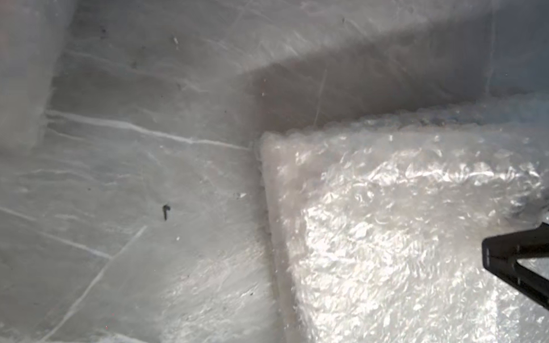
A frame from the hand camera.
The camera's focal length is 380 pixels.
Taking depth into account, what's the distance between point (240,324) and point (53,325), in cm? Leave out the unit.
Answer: 8.5
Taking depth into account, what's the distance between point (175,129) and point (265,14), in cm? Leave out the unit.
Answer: 6.2
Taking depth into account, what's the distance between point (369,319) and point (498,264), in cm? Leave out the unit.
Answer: 6.4
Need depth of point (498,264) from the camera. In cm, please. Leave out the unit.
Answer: 15.5
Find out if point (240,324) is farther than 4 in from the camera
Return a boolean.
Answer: True
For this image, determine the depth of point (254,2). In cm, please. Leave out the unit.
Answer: 17.3
